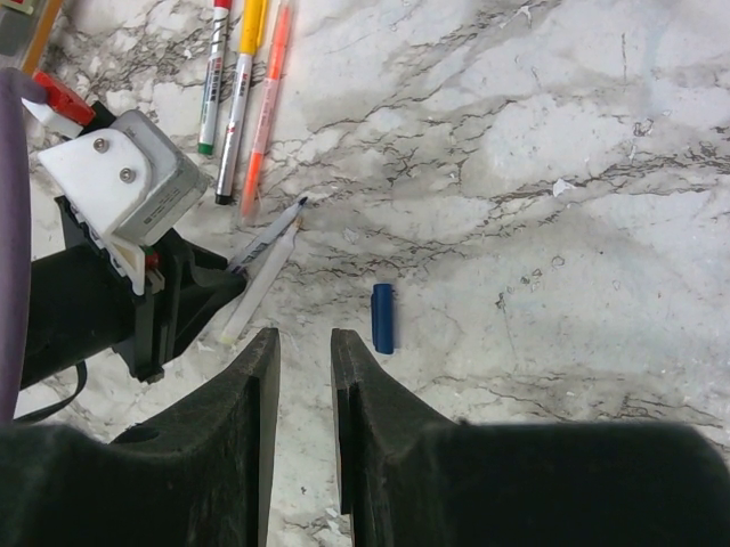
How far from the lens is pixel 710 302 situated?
232 millimetres

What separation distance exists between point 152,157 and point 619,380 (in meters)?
0.240

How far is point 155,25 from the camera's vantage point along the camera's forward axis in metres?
0.371

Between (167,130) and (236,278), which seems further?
(167,130)

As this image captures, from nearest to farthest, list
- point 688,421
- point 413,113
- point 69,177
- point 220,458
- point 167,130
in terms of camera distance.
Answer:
point 220,458
point 69,177
point 688,421
point 413,113
point 167,130

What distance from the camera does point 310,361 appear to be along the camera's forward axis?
334mm

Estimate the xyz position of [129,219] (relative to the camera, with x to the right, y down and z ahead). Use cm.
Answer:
(-9.7, -2.2, 19.6)

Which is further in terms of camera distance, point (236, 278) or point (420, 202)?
point (236, 278)

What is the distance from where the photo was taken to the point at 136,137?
189 mm

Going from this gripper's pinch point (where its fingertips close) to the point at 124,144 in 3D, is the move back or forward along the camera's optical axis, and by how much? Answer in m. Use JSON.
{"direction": "forward", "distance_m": 0.039}

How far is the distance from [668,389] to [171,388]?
346 mm

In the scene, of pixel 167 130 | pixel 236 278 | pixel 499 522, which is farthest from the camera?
pixel 167 130

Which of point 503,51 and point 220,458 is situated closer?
point 220,458

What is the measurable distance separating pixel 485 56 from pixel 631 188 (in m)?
0.100

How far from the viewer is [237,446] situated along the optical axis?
0.072 metres

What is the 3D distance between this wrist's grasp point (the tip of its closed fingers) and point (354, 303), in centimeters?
16.7

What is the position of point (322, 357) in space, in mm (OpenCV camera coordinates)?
(-29, 56, 330)

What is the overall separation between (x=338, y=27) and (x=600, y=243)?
0.645ft

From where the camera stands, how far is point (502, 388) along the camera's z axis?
0.911 feet

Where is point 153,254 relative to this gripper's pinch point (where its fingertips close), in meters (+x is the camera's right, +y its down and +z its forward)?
(-0.086, -0.029, 0.086)

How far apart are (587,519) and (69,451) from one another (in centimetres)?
3.4

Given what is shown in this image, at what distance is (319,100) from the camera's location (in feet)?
1.025

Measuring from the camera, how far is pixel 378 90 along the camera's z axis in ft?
0.966

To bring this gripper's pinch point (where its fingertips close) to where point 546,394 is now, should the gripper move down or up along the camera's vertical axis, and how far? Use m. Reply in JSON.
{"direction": "down", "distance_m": 0.045}

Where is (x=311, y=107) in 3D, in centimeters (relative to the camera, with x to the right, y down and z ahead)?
(-3.5, -10.6, 31.6)

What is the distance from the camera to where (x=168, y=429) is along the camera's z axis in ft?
0.239

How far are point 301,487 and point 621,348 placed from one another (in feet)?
0.748
